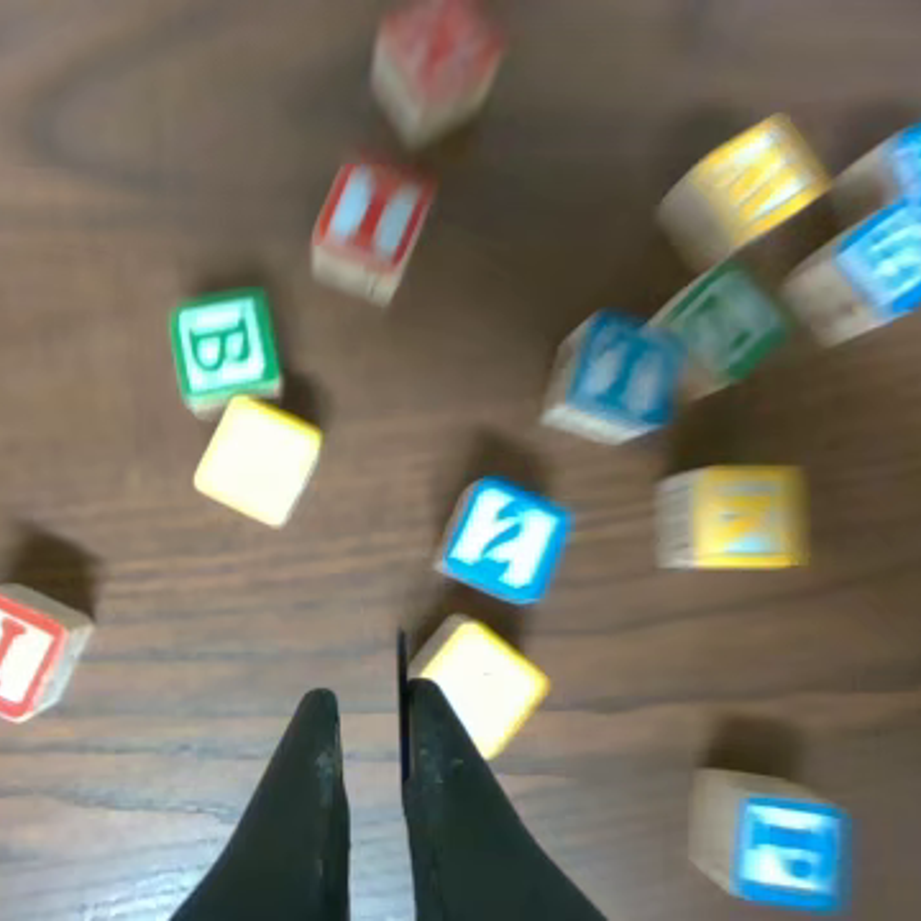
6 centimeters: is the green-edged block near [226, 362] wider than that?
Answer: No.
